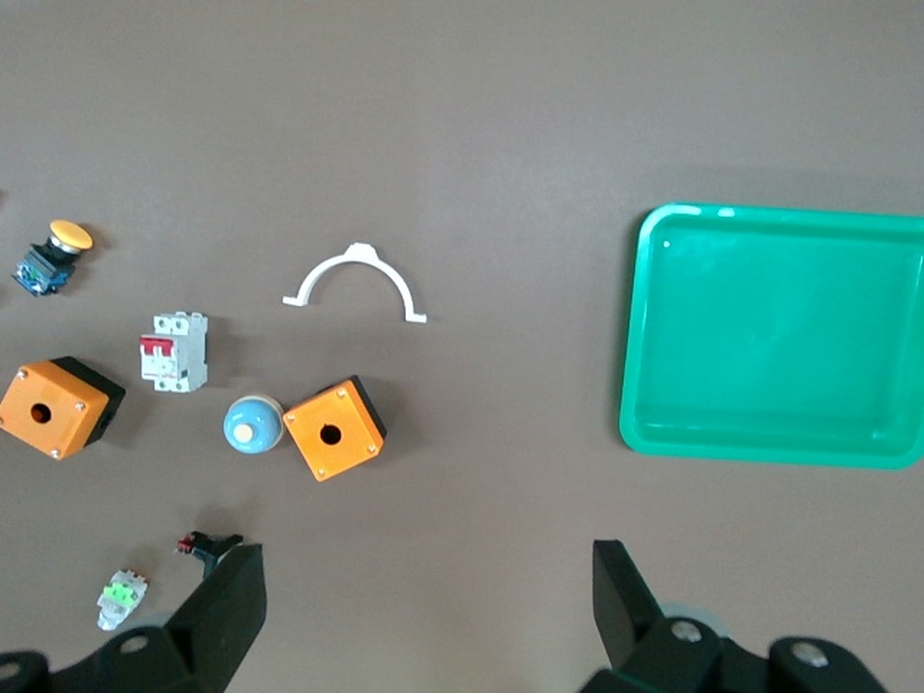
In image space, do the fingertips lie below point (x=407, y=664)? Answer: No.
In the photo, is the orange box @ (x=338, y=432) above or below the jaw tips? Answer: Above.
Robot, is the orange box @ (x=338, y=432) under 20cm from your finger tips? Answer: No.
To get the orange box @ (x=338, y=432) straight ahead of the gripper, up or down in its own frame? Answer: Down.
